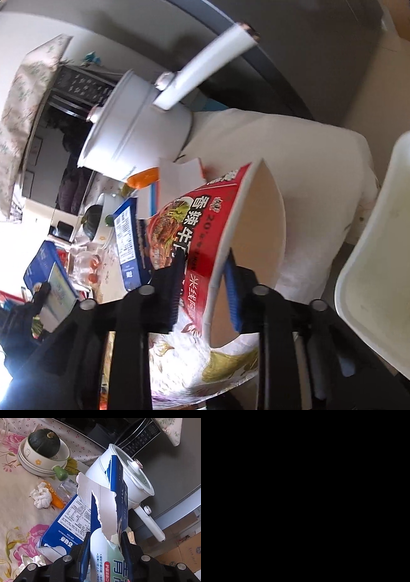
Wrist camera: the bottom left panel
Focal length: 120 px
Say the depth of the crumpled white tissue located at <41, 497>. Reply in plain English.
Depth: 10.4 inches.
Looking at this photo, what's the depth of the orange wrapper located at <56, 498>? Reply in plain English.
11.9 inches.
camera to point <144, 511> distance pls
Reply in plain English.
Depth: 17.3 inches.
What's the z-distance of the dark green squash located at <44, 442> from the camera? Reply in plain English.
Somewhere near 10.8 inches.
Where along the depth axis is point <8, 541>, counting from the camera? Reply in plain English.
Somewhere near 6.8 inches.
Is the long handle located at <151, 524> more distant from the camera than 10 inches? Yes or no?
yes
